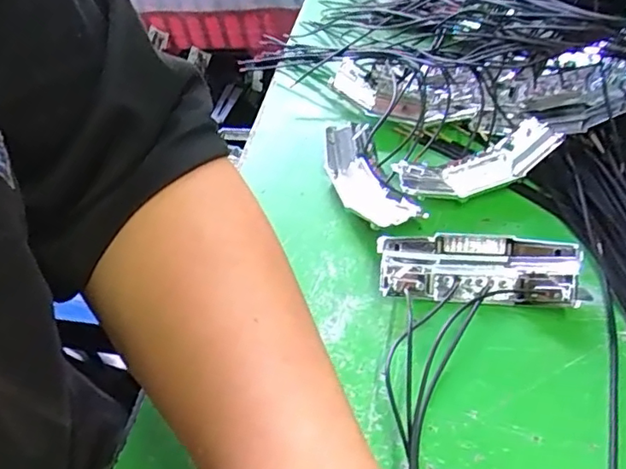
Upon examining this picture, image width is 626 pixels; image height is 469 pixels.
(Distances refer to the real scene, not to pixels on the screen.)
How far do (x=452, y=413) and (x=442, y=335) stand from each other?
0.125 ft

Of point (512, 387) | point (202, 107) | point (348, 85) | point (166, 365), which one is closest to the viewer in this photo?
point (166, 365)

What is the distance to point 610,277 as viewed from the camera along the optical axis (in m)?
0.31

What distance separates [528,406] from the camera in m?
0.26

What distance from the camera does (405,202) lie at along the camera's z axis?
33.9cm

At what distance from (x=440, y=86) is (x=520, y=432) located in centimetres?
23.7

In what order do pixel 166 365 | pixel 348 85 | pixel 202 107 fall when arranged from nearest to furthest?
pixel 166 365, pixel 202 107, pixel 348 85

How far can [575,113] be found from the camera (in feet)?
1.17

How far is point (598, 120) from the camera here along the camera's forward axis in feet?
1.14

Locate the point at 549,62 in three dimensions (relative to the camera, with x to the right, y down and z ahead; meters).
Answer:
(0.142, -0.104, 0.352)

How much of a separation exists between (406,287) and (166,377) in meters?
0.14

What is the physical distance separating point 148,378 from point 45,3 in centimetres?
12.9

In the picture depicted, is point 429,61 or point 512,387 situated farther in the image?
point 429,61

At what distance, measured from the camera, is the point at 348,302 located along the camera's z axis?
1.031 feet

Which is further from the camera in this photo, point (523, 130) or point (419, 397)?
point (523, 130)

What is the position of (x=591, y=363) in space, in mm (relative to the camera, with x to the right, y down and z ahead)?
(129, 60, 272)

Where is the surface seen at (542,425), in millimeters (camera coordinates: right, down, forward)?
(101, 84, 257)

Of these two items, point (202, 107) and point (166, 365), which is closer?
point (166, 365)

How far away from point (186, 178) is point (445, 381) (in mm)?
153

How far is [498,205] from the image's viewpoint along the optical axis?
35.0 centimetres

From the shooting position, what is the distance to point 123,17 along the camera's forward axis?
21.4 centimetres

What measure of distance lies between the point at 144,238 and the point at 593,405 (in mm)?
205

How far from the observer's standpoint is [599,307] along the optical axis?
0.962ft
